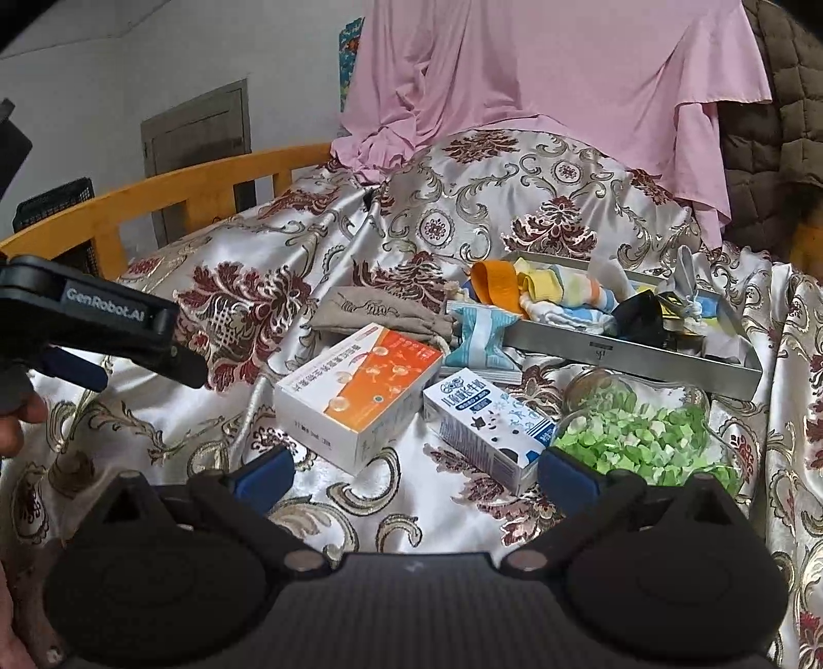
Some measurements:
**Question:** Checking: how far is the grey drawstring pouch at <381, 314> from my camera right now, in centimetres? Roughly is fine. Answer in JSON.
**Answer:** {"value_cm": 39}

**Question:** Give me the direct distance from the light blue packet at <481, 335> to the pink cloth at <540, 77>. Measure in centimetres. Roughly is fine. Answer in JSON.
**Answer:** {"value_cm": 96}

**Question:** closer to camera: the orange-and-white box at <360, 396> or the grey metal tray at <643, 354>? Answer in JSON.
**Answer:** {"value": "orange-and-white box"}

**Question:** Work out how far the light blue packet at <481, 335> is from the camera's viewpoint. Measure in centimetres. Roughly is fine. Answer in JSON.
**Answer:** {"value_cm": 33}

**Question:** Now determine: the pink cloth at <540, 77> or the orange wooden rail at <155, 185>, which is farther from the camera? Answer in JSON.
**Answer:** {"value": "pink cloth"}

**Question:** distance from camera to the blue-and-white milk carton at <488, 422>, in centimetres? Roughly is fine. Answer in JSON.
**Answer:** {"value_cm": 29}

